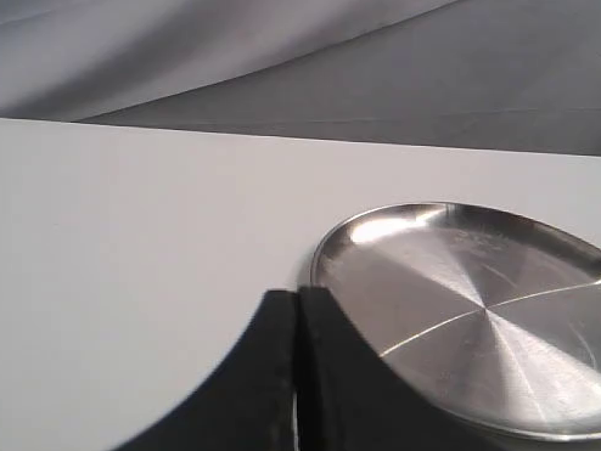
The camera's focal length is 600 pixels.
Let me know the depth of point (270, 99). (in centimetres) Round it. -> About 109 cm.
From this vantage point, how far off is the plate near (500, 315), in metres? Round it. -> Close to 0.44 m.
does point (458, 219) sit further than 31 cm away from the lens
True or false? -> True.
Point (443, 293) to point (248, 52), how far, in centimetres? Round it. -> ~71 cm
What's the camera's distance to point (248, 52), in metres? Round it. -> Around 1.04 m.
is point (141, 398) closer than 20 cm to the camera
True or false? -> False.
